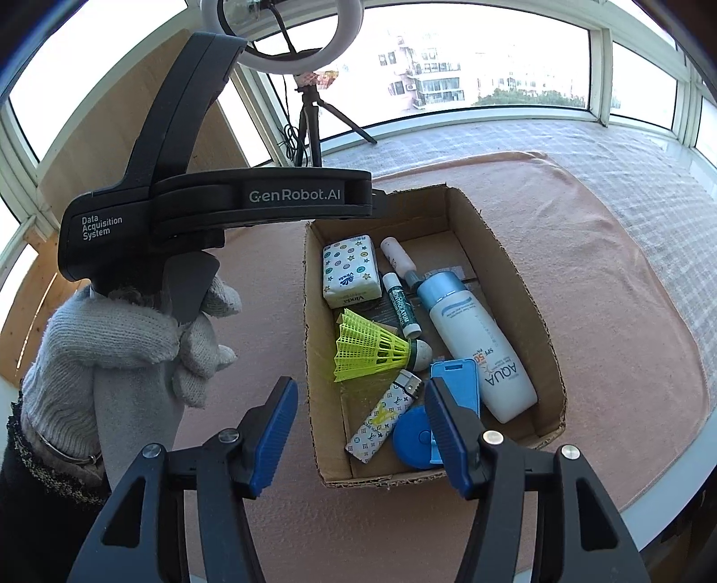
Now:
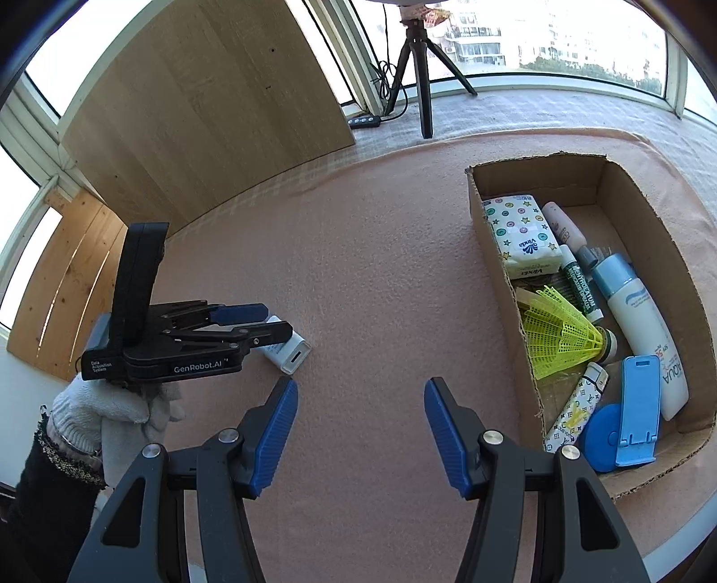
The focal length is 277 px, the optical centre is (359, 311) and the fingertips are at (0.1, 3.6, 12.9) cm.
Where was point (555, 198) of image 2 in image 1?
[395, 233]
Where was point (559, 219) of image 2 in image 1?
[391, 251]
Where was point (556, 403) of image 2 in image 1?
[370, 405]
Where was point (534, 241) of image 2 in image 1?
[351, 274]
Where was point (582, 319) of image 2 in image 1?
[375, 333]
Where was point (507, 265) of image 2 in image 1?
[327, 296]
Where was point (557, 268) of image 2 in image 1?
[378, 293]
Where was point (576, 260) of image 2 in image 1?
[399, 284]
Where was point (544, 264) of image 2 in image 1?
[361, 292]
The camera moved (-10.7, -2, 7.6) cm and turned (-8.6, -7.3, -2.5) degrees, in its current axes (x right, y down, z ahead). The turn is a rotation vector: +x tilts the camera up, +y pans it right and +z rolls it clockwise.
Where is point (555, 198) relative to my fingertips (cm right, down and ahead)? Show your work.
Same point in image 1: (395, 233)
Lens distortion: too large to triangulate
Depth by eye ≈ 20.9 cm
Right of the camera ≈ 19.6 cm
Down from the camera ≈ -11.3 cm
Offset = (right, down, depth) - fingertips = (19.6, -11.3, 20.9) - (0.1, 3.6, 12.9) = (19.5, -14.9, 8.0) cm
If I closed now, would that point be between the fingertips? no
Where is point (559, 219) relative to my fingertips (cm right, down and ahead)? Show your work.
Same point in image 1: (391, 251)
Lens distortion: too large to triangulate
Depth by eye ≈ 18.9 cm
Right of the camera ≈ 17.8 cm
Down from the camera ≈ -8.2 cm
Offset = (right, down, depth) - fingertips = (17.8, -8.2, 18.9) - (0.1, 3.6, 12.9) = (17.7, -11.8, 6.0) cm
If I closed now, would that point be between the fingertips? no
